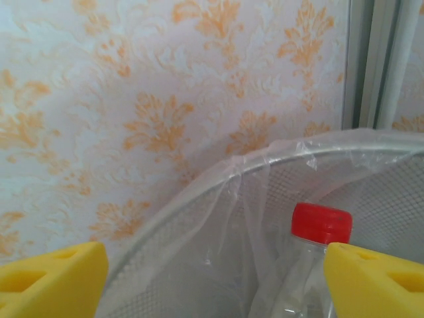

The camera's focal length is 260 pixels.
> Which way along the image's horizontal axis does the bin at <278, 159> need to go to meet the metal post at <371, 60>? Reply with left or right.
right
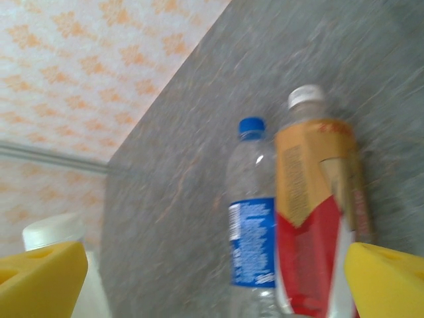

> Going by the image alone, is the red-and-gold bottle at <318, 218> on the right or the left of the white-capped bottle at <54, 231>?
right
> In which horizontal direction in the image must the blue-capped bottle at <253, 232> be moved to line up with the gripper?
left
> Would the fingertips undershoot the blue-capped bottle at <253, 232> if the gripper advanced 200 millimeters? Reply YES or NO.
NO
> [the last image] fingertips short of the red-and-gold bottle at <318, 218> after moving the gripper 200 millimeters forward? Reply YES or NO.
NO
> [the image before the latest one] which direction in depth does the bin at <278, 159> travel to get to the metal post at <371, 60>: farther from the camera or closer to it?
farther
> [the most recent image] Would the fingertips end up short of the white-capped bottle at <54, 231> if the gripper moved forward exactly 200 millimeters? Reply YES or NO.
NO
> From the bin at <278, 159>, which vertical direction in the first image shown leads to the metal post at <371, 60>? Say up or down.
up
